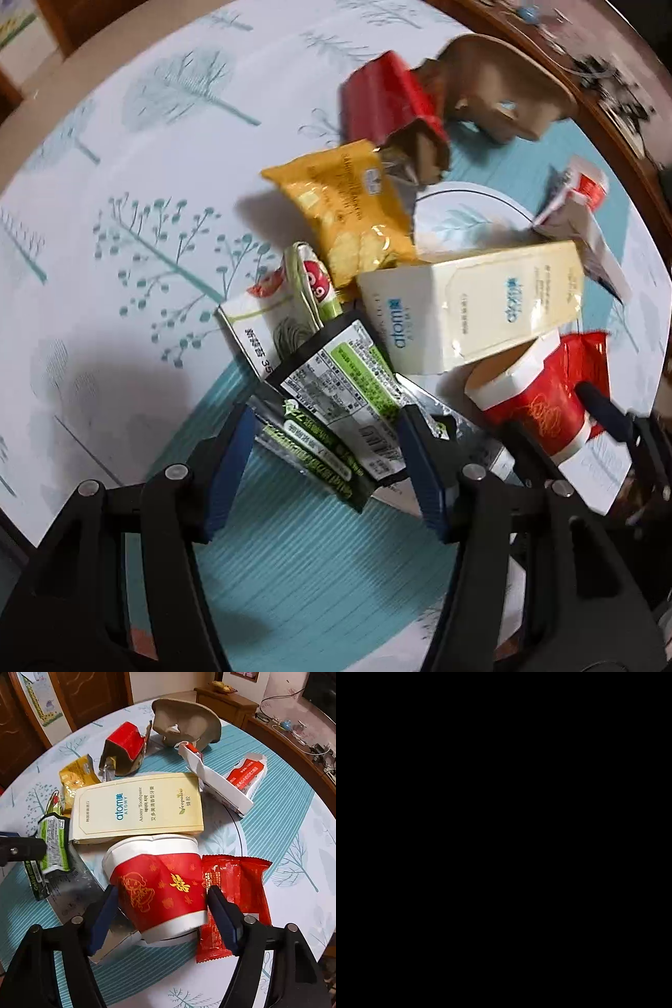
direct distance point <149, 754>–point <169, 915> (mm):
195
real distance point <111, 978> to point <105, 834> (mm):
137
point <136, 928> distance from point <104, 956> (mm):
40
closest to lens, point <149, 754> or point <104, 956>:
point <104, 956>
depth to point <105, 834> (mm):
104
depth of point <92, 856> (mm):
129
